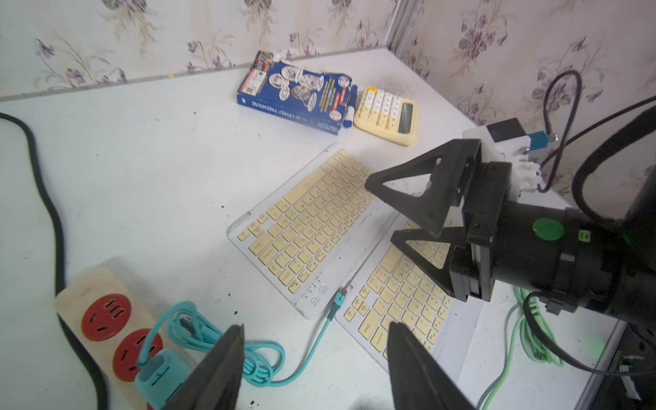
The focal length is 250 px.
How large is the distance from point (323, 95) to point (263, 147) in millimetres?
159

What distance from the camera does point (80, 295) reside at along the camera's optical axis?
225 millimetres

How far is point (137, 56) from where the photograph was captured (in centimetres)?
44.0

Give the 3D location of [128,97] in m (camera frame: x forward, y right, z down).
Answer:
(0.402, -0.337, -0.171)

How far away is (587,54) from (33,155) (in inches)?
36.22

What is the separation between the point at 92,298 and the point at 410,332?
28.5 cm

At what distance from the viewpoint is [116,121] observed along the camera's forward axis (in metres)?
0.370

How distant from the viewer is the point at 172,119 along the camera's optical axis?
1.300 feet

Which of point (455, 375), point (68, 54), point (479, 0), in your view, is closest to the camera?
point (455, 375)

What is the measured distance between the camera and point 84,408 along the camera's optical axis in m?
0.209

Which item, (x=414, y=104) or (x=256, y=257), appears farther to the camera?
(x=414, y=104)

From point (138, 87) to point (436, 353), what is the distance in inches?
23.25

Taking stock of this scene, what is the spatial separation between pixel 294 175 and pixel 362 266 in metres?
0.166

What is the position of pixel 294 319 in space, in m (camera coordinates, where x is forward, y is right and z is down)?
(0.284, -0.038, 0.121)

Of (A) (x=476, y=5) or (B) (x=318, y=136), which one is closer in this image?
(B) (x=318, y=136)

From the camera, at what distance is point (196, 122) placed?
0.404 m

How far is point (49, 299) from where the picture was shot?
0.793 ft

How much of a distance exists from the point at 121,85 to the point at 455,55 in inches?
29.99

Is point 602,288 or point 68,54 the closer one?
point 602,288

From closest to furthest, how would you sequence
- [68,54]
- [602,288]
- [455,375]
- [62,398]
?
[602,288]
[62,398]
[455,375]
[68,54]

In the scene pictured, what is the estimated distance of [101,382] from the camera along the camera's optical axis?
21.7 cm

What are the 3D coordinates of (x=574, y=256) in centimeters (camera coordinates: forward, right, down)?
(15.7, 14.9, 2.9)

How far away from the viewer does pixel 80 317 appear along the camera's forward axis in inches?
8.54
